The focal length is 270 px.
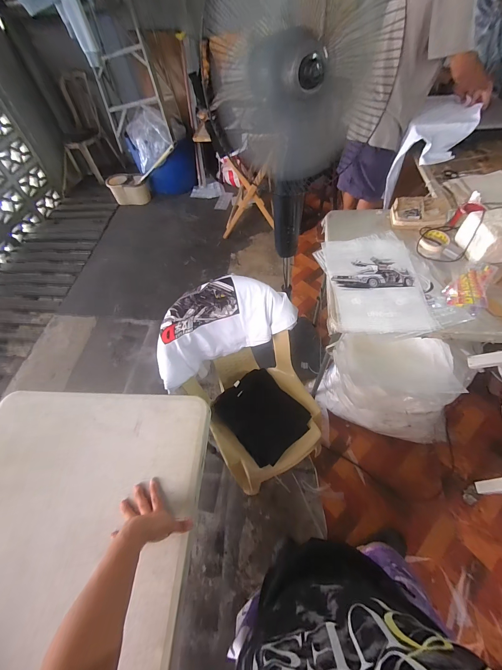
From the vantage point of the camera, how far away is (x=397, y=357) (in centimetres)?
104.1

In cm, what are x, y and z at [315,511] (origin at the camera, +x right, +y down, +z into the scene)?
(29.2, 79.6, 122.4)

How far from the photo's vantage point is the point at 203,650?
3.386 feet

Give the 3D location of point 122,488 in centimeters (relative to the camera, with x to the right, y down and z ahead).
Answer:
(-29.7, 35.5, 62.8)

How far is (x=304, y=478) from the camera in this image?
4.220 feet

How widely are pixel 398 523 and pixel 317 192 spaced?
94.77 inches

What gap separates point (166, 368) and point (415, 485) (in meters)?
1.221

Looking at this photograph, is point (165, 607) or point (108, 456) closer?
point (165, 607)

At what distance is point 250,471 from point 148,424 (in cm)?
40.8

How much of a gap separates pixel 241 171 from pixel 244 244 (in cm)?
54.8

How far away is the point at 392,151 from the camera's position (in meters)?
1.448

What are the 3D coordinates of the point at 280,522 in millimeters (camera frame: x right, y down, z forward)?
(139, 886, 1284)

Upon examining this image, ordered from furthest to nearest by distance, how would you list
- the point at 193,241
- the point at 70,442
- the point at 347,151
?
the point at 193,241 → the point at 347,151 → the point at 70,442

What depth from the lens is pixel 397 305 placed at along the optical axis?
2.835ft

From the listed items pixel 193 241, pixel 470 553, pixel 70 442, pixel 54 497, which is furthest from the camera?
pixel 193 241

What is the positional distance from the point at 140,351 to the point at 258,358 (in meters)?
0.841

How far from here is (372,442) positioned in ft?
4.417

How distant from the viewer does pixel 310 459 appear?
1.334 meters

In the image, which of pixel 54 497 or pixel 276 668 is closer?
pixel 276 668

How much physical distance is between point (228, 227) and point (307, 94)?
6.039 feet

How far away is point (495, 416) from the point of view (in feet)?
4.285

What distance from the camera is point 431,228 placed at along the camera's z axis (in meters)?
1.023

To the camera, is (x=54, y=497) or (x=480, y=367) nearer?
(x=54, y=497)
